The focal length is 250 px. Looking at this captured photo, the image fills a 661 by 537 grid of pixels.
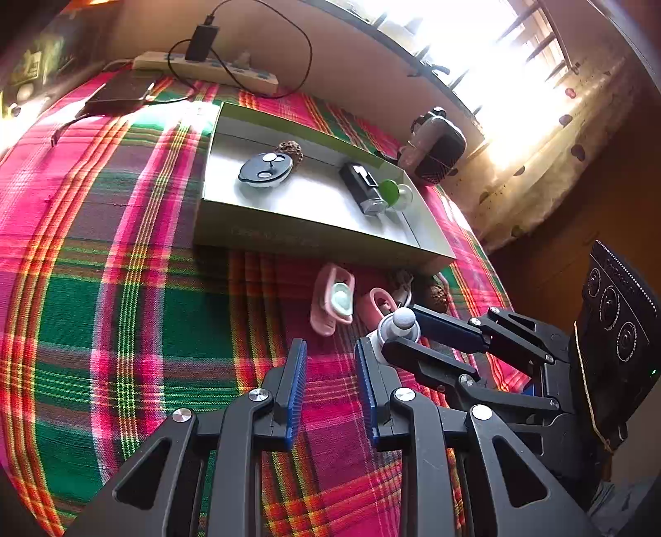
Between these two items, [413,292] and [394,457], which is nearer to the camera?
[394,457]

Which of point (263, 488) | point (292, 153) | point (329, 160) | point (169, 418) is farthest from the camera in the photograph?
point (329, 160)

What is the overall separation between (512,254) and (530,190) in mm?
287

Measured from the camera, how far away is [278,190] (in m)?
0.201

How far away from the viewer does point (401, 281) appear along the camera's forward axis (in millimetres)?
213

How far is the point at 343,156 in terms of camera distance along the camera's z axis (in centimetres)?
26.7

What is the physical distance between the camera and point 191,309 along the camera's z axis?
0.383ft

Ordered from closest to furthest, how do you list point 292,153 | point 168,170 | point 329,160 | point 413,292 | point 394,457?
point 394,457 < point 168,170 < point 292,153 < point 413,292 < point 329,160

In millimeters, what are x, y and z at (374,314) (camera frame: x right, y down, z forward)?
(29, 22, 166)

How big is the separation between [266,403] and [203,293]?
77mm

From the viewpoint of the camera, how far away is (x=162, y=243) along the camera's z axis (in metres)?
0.124

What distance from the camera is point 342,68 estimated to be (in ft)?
1.324

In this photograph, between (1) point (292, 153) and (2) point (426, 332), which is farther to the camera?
(1) point (292, 153)

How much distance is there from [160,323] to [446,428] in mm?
129

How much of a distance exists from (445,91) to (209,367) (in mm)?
745

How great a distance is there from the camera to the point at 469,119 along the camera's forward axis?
1.864 feet

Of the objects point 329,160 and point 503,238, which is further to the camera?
point 503,238

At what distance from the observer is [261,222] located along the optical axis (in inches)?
5.25

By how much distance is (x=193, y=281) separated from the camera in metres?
0.125

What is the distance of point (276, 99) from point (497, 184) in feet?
2.403

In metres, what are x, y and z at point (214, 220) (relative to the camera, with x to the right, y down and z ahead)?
(-0.061, -0.032, 0.122)

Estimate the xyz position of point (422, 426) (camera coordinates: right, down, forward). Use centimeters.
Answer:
(2.7, 4.2, 6.2)

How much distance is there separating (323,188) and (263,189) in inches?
2.65
